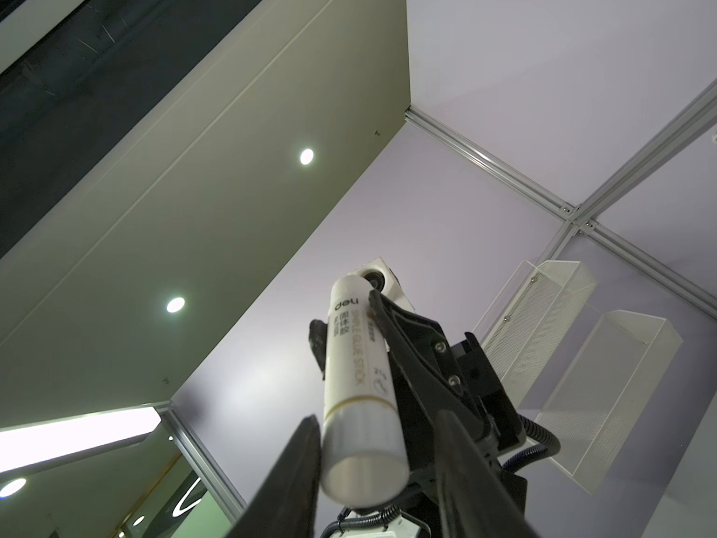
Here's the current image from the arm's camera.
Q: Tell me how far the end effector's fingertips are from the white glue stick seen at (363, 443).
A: ~13 millimetres
